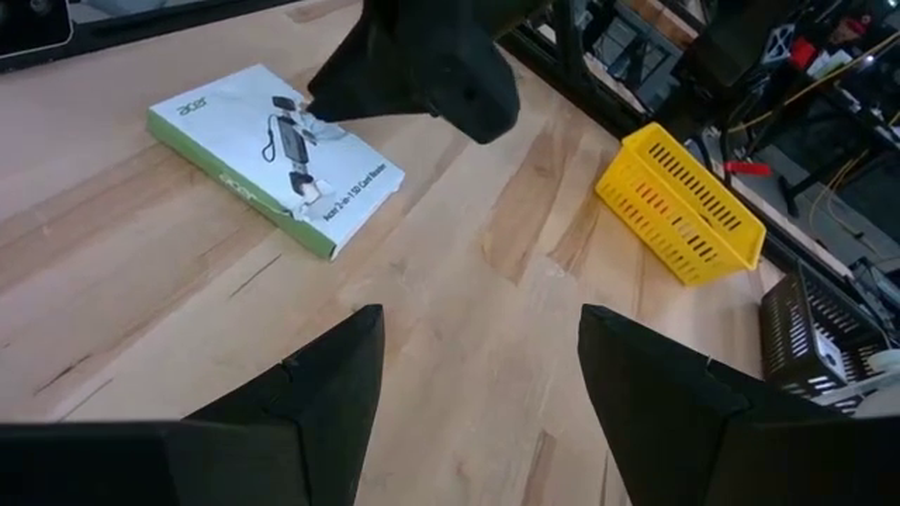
Is less or more of the box located at (304, 170) found on the photo's left half than on its right half? Format: JSON -> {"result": "more"}
If the hand sits mid-frame, which side of it, left or right, has less room to spare because of the yellow basket located at (670, 198)? Format: JSON -> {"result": "right"}
